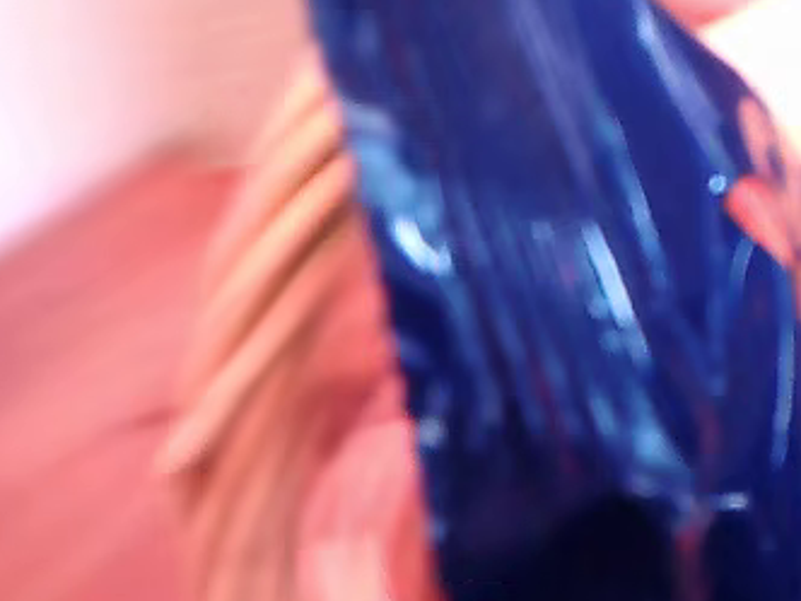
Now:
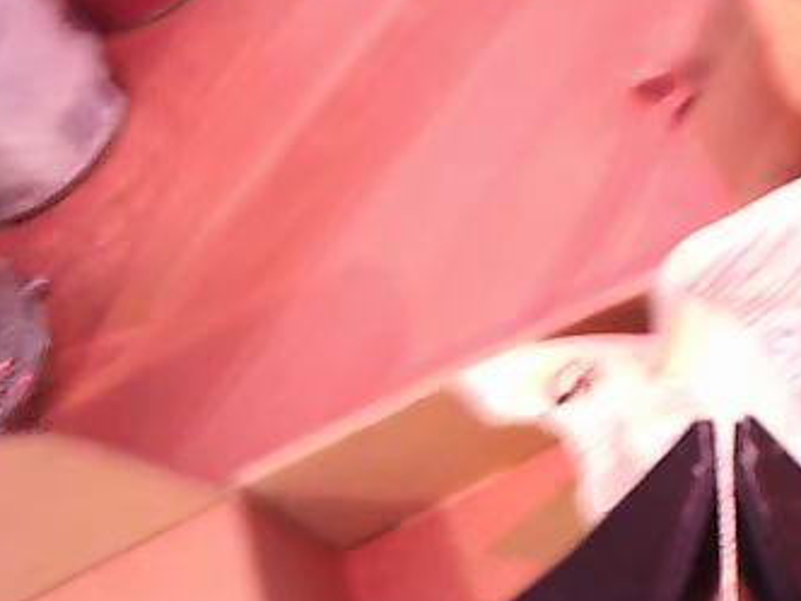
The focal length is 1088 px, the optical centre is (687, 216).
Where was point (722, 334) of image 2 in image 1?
out of view
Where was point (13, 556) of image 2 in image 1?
out of view
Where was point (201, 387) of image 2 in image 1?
out of view
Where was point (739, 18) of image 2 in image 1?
out of view
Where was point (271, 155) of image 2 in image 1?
out of view
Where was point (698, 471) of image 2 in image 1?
on the gripper
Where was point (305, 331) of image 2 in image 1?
out of view
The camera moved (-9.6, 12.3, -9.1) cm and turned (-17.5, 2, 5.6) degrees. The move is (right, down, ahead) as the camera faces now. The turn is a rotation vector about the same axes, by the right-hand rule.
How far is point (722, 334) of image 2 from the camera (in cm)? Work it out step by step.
Match in image 1: out of view, so can't triangulate
Estimated depth ≈ 26.6 cm
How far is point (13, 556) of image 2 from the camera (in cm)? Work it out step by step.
Match in image 1: out of view, so can't triangulate
Estimated depth ≈ 26.9 cm
